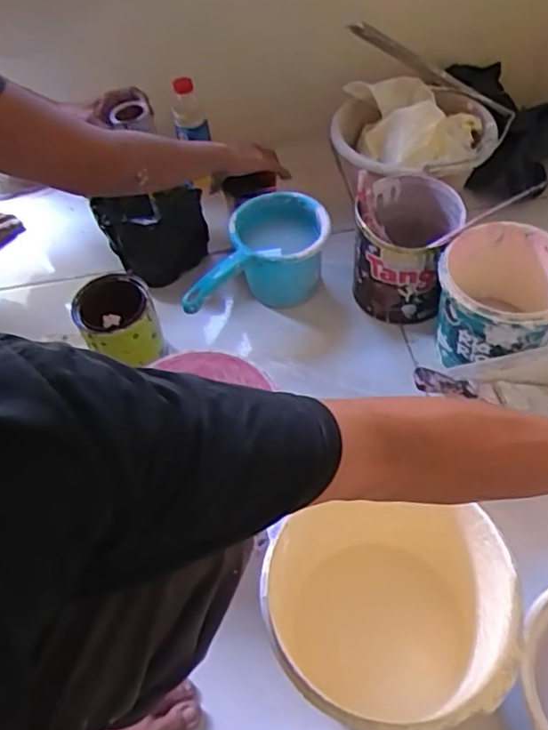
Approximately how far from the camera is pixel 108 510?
28.6 cm

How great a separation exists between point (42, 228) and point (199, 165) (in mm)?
399

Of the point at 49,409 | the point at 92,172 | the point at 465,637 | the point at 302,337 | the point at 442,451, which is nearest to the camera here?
the point at 49,409

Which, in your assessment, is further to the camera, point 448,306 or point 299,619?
point 448,306

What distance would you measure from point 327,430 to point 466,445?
10.3cm

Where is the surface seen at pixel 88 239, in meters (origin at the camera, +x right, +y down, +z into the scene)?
(-0.324, -0.220, 1.081)

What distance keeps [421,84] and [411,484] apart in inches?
30.65

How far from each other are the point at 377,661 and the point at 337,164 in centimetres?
86.7

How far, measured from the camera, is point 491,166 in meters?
1.02

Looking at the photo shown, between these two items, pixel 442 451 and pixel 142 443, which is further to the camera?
pixel 442 451

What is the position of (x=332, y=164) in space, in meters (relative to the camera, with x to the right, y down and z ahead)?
(0.112, -0.385, 1.169)

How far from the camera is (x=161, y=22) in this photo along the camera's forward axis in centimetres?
101.4

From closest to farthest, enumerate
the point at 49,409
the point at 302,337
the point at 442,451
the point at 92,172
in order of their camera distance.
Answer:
the point at 49,409 < the point at 442,451 < the point at 92,172 < the point at 302,337

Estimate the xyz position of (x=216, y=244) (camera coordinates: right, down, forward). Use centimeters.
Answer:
(-9.8, -20.6, 104.7)

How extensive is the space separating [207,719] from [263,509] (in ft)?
1.29

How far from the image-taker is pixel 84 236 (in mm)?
1077

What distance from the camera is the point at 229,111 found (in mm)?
1103

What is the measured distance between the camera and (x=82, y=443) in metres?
0.28

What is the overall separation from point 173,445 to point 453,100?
2.942ft

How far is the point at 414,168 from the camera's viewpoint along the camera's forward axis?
87.2 cm

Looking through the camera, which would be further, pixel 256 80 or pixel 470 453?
pixel 256 80

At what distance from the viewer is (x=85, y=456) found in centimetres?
27.6

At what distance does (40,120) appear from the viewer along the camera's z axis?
63.9 cm
